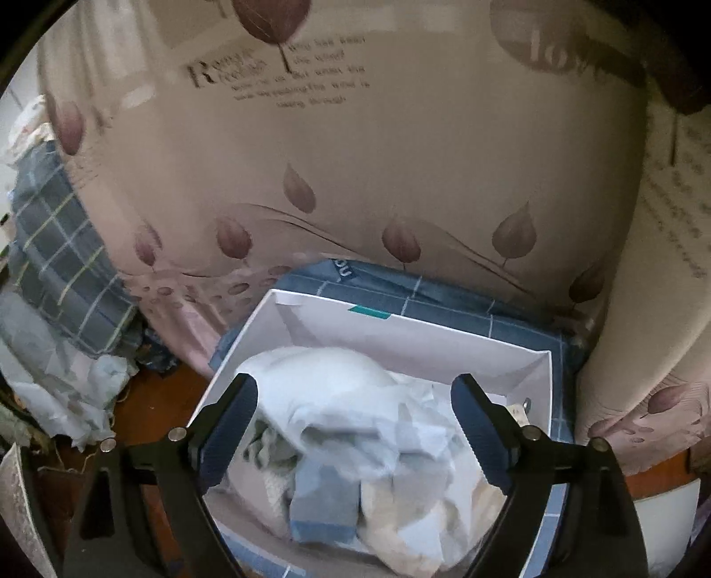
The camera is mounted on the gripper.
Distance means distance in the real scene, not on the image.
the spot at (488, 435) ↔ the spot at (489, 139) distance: 241 millimeters.
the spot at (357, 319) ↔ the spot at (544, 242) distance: 235 millimeters.
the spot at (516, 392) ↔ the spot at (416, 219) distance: 241 millimeters.
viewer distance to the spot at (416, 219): 328 millimeters.
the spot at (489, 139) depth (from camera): 196 millimeters.
